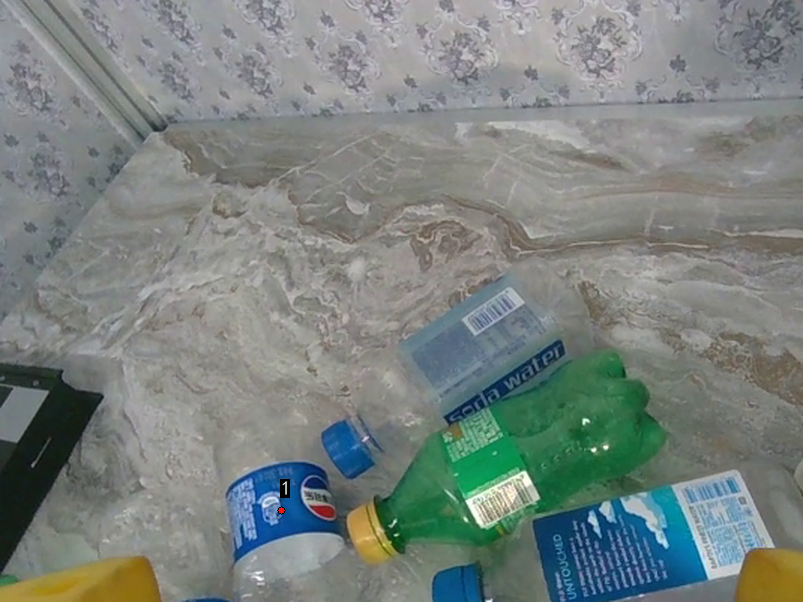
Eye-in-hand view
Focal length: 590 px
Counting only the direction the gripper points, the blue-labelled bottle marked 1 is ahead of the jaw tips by 16 centimetres.
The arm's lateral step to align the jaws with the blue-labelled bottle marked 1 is 8 centimetres to the left.
